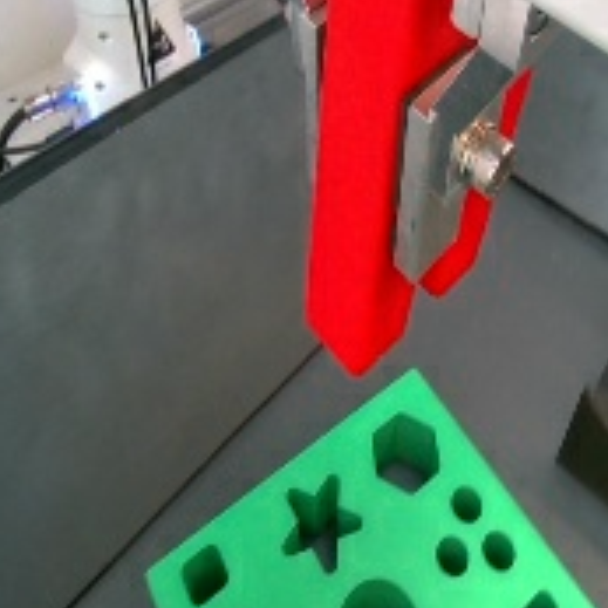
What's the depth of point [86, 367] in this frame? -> 41.9 centimetres
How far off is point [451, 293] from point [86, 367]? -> 34.1 centimetres
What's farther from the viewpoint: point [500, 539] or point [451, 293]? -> Point [451, 293]
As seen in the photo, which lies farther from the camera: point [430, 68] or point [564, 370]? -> Point [564, 370]
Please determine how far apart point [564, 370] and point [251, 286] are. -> 29.3 centimetres
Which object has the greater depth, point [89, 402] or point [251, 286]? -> Point [251, 286]
